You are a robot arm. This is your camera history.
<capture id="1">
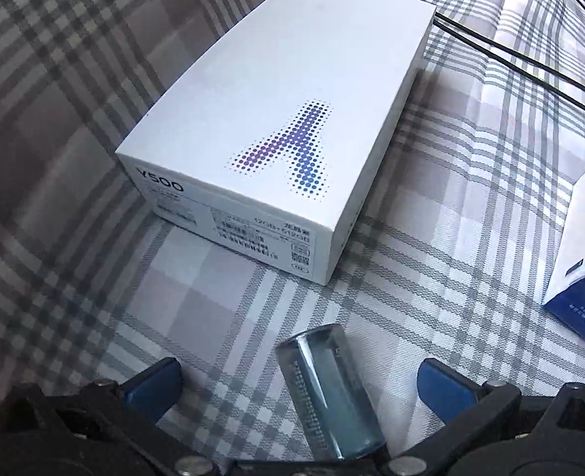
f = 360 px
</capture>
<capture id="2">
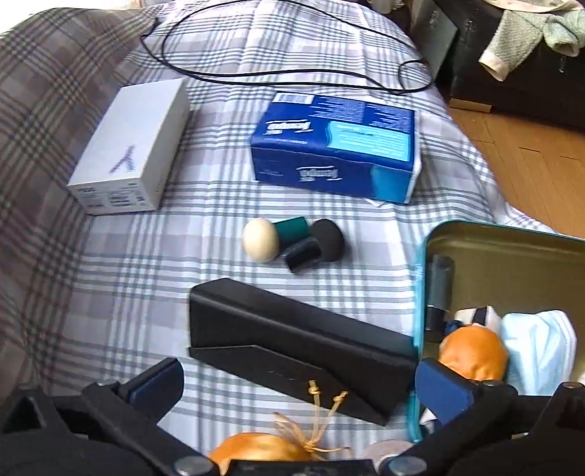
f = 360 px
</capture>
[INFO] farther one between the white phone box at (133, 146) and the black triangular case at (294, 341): white phone box
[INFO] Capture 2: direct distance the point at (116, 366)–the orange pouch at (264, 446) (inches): 6.1
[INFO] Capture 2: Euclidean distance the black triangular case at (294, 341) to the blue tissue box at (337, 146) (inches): 7.0
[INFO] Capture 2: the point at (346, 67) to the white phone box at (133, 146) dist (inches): 12.9
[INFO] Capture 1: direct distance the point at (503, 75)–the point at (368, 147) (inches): 7.4
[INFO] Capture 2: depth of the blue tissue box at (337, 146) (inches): 12.6
